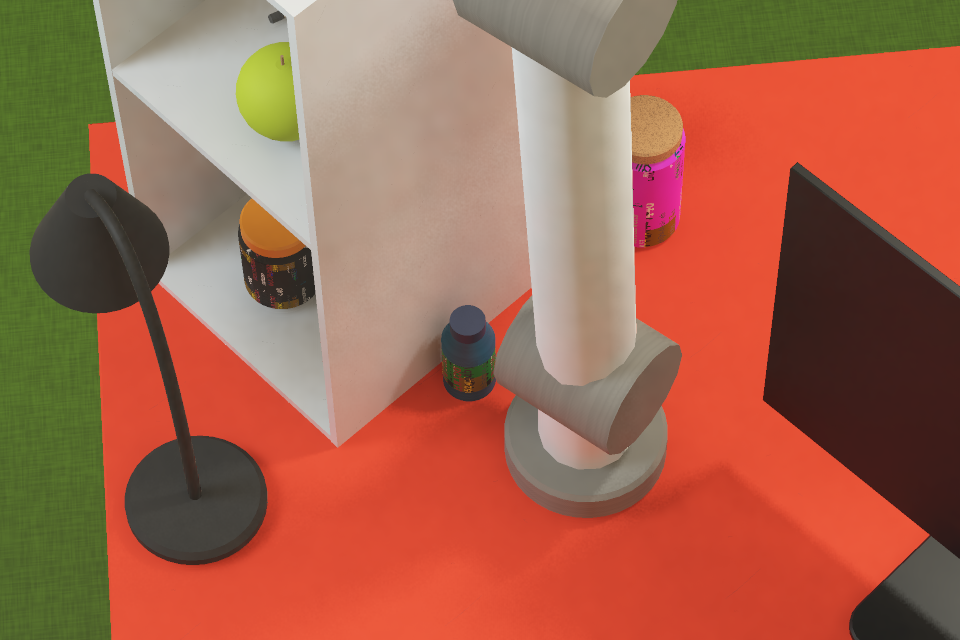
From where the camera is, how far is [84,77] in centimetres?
388.4

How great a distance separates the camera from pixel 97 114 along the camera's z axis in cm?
385.4

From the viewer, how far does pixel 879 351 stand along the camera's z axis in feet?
8.004

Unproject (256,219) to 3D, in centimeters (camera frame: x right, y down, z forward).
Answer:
(-18.8, -8.5, 271.7)

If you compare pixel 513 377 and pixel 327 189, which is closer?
pixel 327 189

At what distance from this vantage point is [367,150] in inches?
95.17

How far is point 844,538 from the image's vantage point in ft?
8.741

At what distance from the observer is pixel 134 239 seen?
2.529 metres

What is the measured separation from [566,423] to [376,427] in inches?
8.46

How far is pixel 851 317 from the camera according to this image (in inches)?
95.98

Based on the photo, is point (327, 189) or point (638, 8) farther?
point (327, 189)

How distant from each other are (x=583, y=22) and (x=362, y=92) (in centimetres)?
31.6

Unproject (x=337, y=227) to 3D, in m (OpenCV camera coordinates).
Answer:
(-0.109, -0.071, 2.461)

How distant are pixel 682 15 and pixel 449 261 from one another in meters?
1.344

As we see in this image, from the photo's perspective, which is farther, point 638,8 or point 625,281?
point 625,281

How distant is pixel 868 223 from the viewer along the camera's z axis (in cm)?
233.3

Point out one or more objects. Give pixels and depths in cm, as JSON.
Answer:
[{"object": "bottle", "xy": [468, 354], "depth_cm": 268.1}]

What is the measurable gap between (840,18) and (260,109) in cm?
158.1
